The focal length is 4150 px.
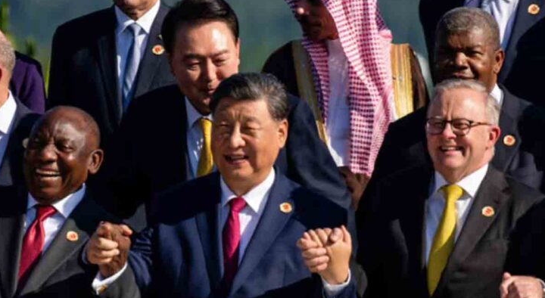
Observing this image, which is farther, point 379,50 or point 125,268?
point 379,50

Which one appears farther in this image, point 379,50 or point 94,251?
point 379,50

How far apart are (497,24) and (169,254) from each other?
244 cm

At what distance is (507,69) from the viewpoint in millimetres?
18241

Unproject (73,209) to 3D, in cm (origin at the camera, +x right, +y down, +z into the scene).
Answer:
(-79, 24, 1653)

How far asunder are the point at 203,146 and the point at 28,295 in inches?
59.9

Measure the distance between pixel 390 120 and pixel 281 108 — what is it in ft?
7.66

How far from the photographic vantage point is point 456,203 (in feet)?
53.2

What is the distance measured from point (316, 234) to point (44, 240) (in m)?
1.63

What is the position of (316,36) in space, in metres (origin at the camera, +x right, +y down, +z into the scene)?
(0.20, -0.50, 18.57)

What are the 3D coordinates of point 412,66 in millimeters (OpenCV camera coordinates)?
(632, -375, 18786)

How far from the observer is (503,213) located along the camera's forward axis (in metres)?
16.1

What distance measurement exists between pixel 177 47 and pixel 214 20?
194 mm

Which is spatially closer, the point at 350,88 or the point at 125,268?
the point at 125,268

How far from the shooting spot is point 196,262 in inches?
626

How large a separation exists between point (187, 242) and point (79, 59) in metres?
2.76

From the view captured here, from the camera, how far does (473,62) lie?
17.4 meters

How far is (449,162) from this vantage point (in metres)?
16.1

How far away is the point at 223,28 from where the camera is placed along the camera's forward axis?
1739cm

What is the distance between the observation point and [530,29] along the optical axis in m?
18.3

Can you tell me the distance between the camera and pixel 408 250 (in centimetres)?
1610
